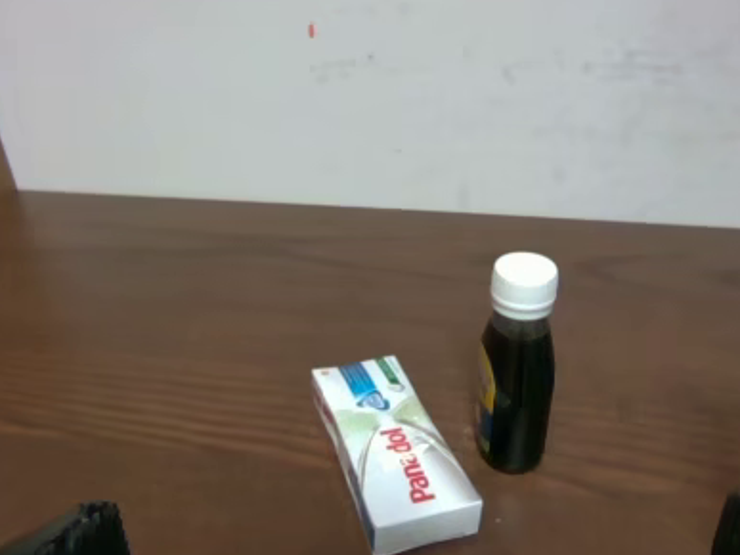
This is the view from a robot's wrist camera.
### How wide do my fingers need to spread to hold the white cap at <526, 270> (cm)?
2.8 cm.

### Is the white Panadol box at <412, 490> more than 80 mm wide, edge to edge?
No.

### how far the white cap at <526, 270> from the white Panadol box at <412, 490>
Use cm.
11.0 cm.

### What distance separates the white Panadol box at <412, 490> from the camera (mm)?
276 mm.

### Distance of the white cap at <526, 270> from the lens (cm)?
27.7 cm.

